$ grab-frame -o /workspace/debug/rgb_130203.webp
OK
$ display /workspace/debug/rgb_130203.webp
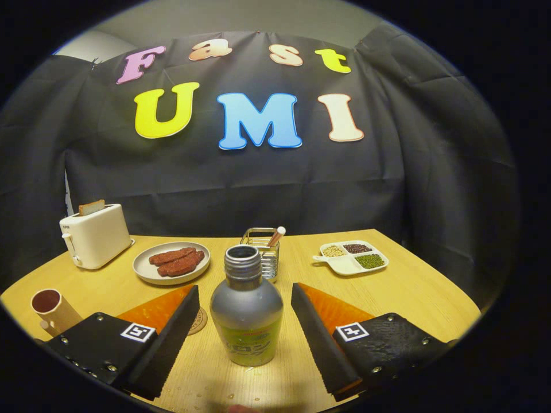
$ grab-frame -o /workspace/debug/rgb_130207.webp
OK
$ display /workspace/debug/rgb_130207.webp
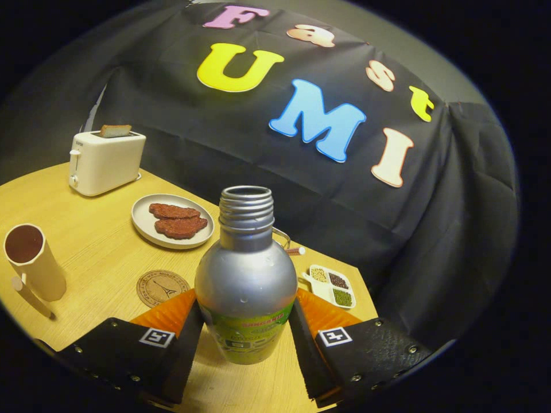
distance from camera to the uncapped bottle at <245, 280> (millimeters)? Around 84 millimeters
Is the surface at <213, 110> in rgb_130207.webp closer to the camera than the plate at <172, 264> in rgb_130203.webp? No
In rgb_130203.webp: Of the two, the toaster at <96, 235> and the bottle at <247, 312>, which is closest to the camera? The bottle
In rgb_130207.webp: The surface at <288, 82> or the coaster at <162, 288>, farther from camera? The surface at <288, 82>
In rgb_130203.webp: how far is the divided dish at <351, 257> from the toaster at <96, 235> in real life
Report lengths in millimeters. Around 675 millimeters
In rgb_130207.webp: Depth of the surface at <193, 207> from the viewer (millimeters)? Around 468 millimeters
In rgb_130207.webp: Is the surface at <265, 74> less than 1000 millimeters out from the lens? Yes
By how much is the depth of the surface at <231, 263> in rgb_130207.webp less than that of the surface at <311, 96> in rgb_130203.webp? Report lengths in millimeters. 560 millimeters
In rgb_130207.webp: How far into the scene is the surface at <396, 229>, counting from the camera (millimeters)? Around 733 millimeters
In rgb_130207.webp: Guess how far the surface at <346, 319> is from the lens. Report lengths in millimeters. Around 85 millimeters
